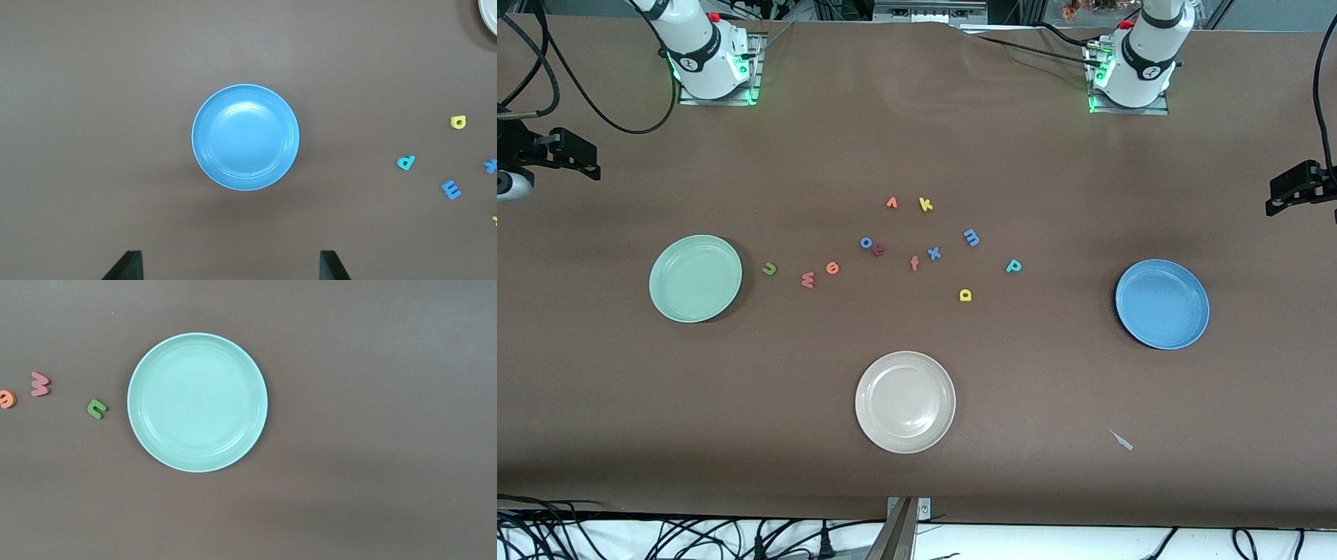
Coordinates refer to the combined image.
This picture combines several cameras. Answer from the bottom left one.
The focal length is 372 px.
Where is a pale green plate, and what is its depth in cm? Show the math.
Location: (196, 402)
Edges: (197, 332), (197, 472)
Span in the image = 472 − 332 = 140 px
Physical span ≈ 19.9 cm
Depth = focal length × physical span ÷ span in the image = 372 × 19.9 ÷ 140 = 52.9 cm
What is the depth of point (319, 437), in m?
0.555
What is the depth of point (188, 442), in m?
0.559
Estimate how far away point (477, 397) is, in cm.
53.3
